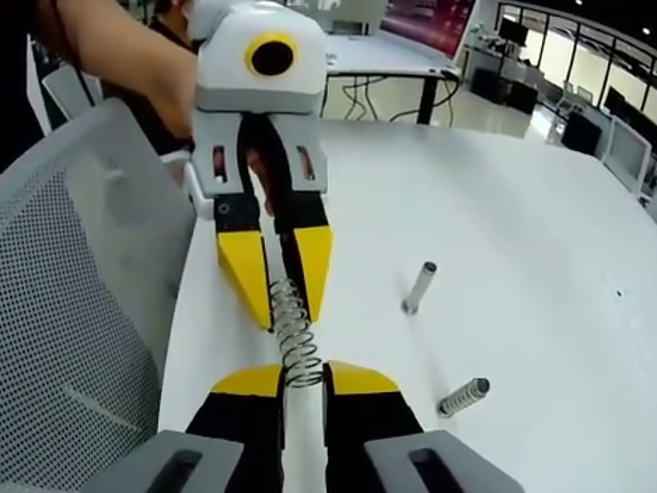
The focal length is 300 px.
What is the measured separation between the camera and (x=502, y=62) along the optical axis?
3487 millimetres

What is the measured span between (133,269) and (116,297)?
3.3 centimetres

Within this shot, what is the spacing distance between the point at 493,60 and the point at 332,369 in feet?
17.239

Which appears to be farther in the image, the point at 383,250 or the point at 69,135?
the point at 383,250

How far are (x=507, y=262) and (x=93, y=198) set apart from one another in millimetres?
436

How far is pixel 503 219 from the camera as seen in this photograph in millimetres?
376

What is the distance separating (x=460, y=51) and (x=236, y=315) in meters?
0.497

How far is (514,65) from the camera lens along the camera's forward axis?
3459 millimetres

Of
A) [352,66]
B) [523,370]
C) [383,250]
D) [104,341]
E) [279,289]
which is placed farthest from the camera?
[352,66]

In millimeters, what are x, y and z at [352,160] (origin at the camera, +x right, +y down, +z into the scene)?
(38, -132, 444)

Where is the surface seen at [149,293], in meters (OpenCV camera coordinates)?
(-0.160, 0.044, 0.232)

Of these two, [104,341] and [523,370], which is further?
[523,370]

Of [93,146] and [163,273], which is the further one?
[163,273]

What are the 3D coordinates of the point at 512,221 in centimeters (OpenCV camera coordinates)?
(26.8, -3.2, 37.3)

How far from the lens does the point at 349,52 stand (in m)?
0.447

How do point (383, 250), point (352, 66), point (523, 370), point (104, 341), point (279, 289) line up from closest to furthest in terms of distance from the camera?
point (279, 289)
point (104, 341)
point (523, 370)
point (383, 250)
point (352, 66)

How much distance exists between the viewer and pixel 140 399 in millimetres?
182

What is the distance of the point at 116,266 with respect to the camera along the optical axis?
20.2cm

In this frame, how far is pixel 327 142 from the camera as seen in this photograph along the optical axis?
1.587 feet

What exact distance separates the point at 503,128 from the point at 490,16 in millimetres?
2933

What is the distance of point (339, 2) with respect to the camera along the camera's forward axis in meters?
3.833

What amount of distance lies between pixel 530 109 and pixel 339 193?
5118 mm

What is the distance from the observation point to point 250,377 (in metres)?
0.095
